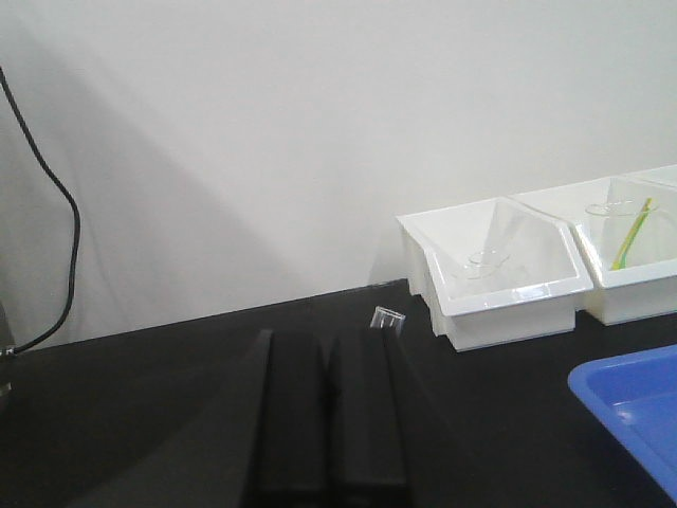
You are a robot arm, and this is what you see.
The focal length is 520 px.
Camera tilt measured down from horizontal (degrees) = 16
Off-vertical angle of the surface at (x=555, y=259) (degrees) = 14
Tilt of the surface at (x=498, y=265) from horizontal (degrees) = 52
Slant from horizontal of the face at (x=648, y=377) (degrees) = 75
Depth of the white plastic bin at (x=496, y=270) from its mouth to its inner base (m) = 0.10
